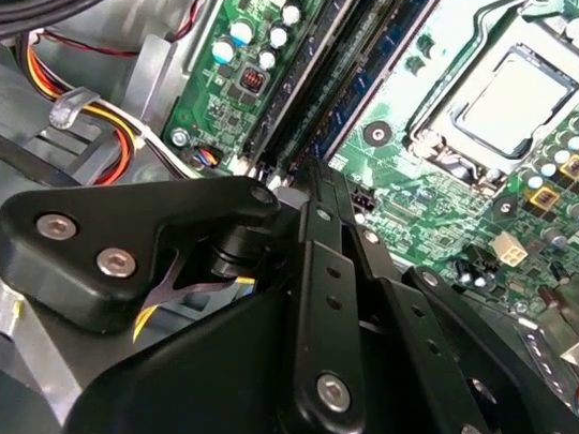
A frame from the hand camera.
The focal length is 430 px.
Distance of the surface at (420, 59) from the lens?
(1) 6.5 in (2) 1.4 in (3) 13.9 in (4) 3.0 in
(1) 6.5 in
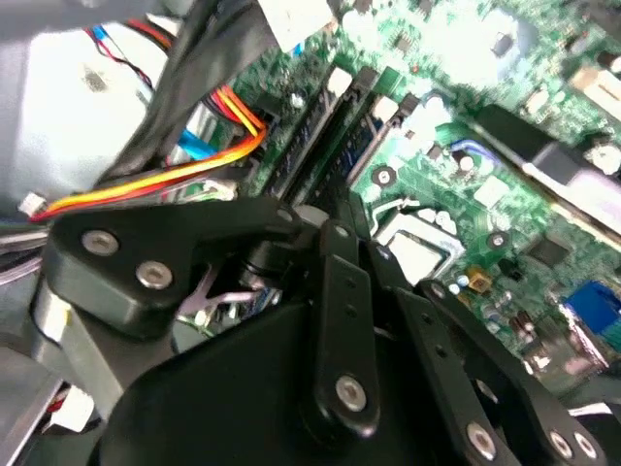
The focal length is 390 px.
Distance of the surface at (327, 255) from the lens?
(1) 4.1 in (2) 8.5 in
(1) 4.1 in
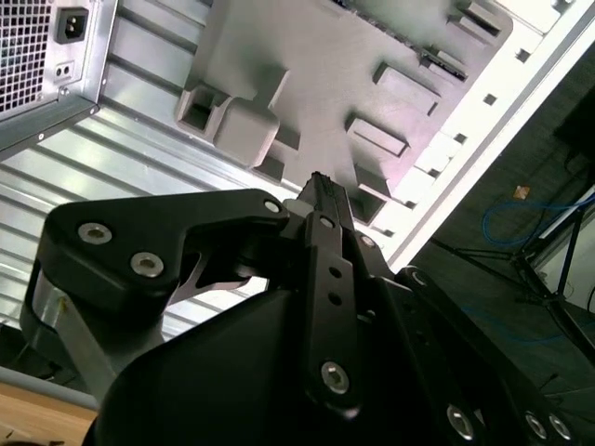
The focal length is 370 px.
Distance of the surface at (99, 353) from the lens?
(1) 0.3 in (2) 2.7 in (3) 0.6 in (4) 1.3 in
(2) 2.7 in
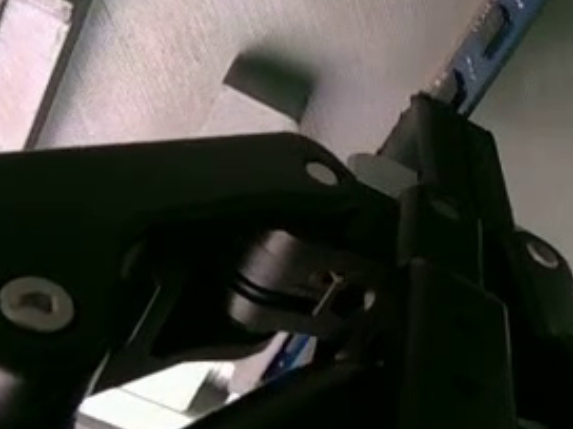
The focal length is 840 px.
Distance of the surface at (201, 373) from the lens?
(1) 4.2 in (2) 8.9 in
(2) 8.9 in
